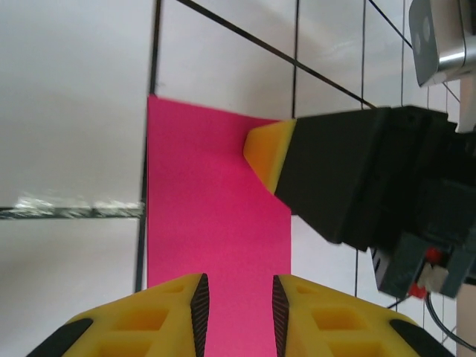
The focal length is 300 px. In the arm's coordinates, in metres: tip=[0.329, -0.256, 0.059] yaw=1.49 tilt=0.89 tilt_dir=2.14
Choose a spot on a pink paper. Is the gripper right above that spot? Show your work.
Pink paper: pixel (217, 224)
Where the gripper would land: (160, 259)
Gap right in the image ≈ 0.032 m
Gap up in the image ≈ 0.013 m
Image right, in the arm's axes = (cos(yaw), sin(yaw)) = (cos(1.49), sin(1.49)) = (0.081, 0.997)
Image up, in the arm's axes = (-sin(yaw), cos(yaw)) = (-0.997, 0.081)
Move = gap right × image right + gap up × image up = 0.032 × (0.081, 0.997) + 0.013 × (-0.997, 0.081) = (-0.010, 0.033) m
Goal = tip + move = (0.329, -0.256) + (-0.010, 0.033) = (0.319, -0.223) m
Length of the move = √((-0.010)² + 0.033²) = 0.034 m
Lined up (within 0.02 m)? 0.034 ≥ 0.02, so no
